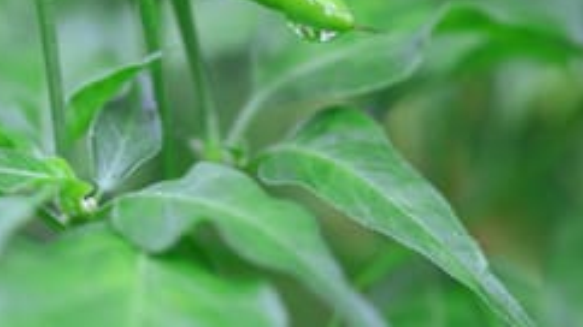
[request] Identify the one closer to the camera: the point at (x=545, y=188) or the green leaf @ (x=331, y=70). Tell me briefly.
[reply] The green leaf @ (x=331, y=70) is nearer the lens.
[request] Identify the one closer to the camera: the point at (x=576, y=174) or the point at (x=350, y=49). Tell me briefly.
[reply] The point at (x=350, y=49) is nearer the lens.
[request] I want to know how far the plant stem @ (x=184, y=13) is from the camera. In millimeters, please. A rough figure will do. Tell me briefly.
[reply] It's about 212 mm away.
[request] Tell me the distance from the viewpoint to the point at (x=350, y=183). In millimeters, please. A rough figure will do. Tell me briefly.
[reply] Around 199 mm.
[request] Estimate how far the plant stem @ (x=184, y=13) lies from the green leaf @ (x=331, y=70) in the physical scene. In millimeters, please. A rough figure will do. Tell me briefly.
[reply] That's roughly 19 mm.
[request] What's the 3D distance the point at (x=350, y=49) to the point at (x=576, y=174) (millimeters)? A rough figure will do. Tell me briefly.
[reply] I'd say 73 mm.
